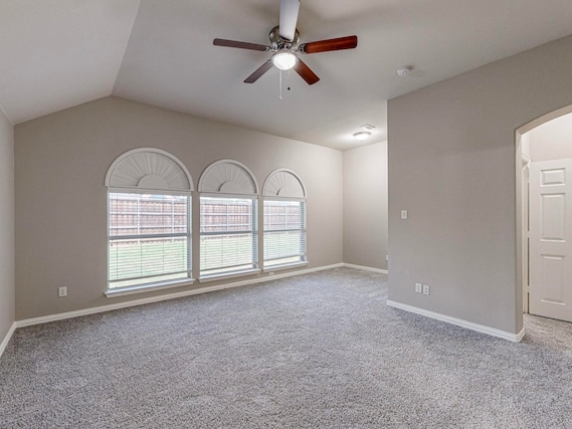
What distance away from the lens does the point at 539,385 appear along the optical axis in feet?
6.94

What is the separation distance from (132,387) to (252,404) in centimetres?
98

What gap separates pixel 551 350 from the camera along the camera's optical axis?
2644 mm

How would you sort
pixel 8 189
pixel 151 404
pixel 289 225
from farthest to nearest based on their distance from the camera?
1. pixel 289 225
2. pixel 8 189
3. pixel 151 404

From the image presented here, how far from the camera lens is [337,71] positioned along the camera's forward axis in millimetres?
3371

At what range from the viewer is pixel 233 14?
2482 mm

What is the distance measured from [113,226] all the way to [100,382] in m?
2.36

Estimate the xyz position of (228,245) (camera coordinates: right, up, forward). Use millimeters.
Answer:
(-1032, -570, 5266)

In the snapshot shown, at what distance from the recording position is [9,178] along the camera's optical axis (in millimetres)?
3327

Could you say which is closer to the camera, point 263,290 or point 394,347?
point 394,347

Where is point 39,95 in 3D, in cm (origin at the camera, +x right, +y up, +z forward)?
(-258, 125, 313)

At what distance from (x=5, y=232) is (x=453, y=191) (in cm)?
502

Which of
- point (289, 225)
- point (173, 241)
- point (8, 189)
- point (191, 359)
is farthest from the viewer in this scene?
point (289, 225)

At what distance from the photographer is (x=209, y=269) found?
501 cm

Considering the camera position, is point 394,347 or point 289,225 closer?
point 394,347

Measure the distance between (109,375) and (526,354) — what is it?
3.75 metres

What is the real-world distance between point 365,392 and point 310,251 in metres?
4.41

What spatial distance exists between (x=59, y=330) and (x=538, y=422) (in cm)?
452

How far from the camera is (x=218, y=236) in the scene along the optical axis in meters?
5.14

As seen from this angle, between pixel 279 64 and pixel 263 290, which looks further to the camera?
pixel 263 290

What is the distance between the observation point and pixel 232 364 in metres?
2.57

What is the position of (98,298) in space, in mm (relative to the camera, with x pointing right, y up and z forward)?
(-2550, -1152, 4017)

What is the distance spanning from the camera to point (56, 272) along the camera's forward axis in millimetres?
3750
